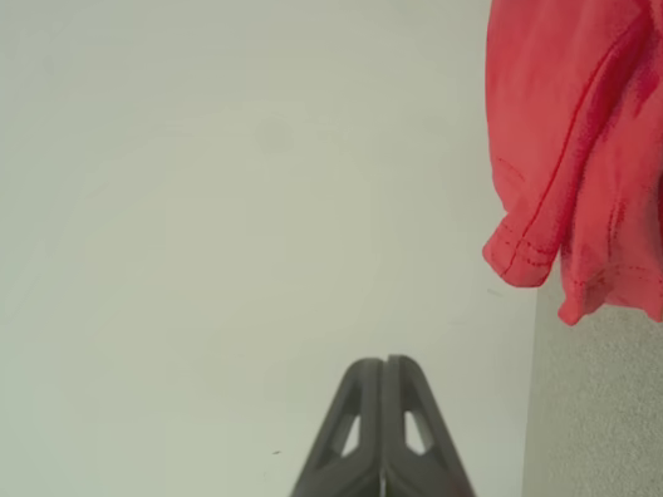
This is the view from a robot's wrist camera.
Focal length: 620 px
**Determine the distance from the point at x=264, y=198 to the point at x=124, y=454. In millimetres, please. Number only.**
341

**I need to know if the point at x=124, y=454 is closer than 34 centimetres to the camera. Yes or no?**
No

